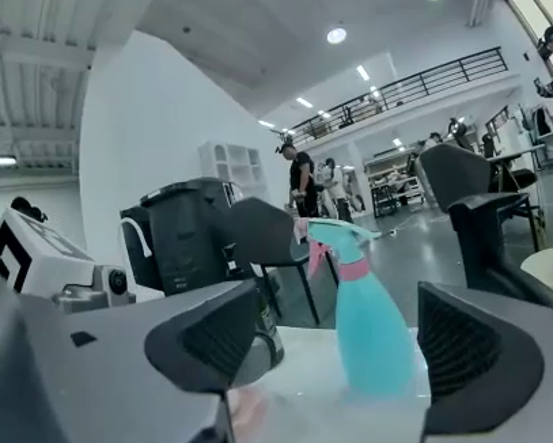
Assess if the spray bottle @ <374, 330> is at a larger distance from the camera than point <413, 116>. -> No
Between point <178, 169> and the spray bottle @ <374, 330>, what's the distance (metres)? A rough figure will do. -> ~2.77 metres
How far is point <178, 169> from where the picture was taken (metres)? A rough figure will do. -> ~2.50 metres
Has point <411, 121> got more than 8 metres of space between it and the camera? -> No
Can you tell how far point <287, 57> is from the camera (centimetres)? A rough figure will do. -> ~547 centimetres
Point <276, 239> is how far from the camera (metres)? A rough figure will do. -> ~1.13 metres
